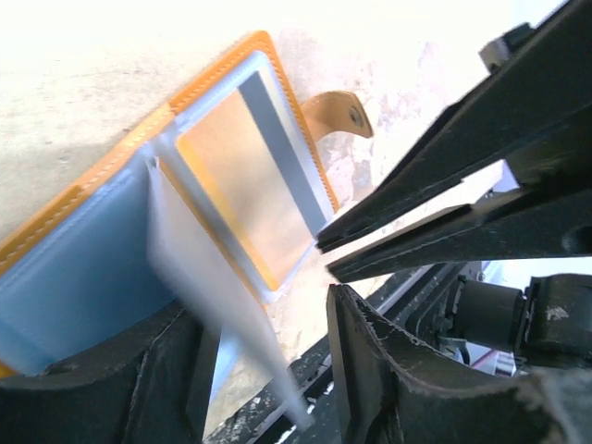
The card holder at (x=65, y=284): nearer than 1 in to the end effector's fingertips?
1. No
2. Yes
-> 1
